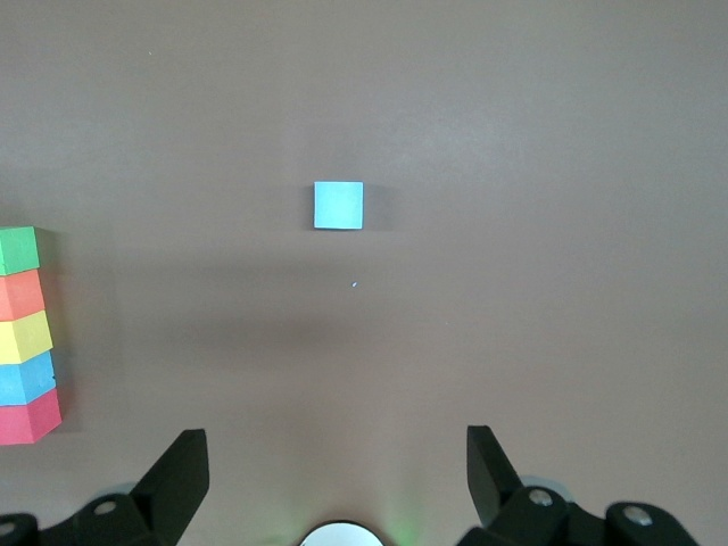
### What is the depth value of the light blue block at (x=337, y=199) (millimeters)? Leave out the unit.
554

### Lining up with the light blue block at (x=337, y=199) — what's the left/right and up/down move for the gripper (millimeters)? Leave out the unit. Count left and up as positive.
(22, 108)

